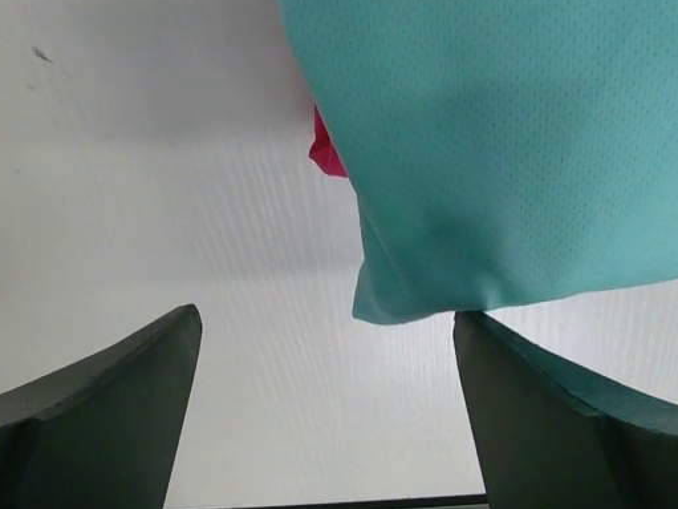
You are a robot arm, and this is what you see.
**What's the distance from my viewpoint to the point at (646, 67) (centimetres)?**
Around 9.8 cm.

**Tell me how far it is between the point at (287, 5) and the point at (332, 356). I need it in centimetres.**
Approximately 18.9 cm.

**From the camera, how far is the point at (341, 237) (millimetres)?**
Roughly 221 mm.

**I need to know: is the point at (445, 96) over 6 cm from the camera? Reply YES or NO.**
YES

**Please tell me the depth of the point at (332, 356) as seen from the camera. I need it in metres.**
Looks like 0.255 m.

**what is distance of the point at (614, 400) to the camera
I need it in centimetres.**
It's about 8.2 cm away.

